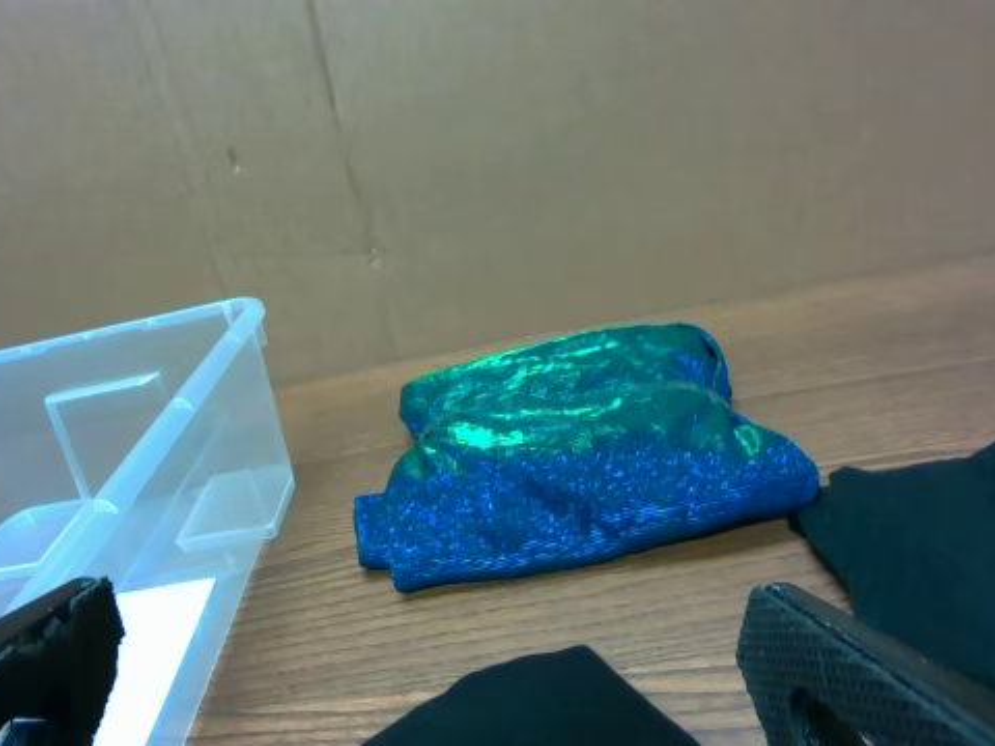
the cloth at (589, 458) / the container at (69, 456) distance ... 15.2 inches
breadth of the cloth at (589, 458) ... 8.9 inches
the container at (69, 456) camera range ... 20.0 inches
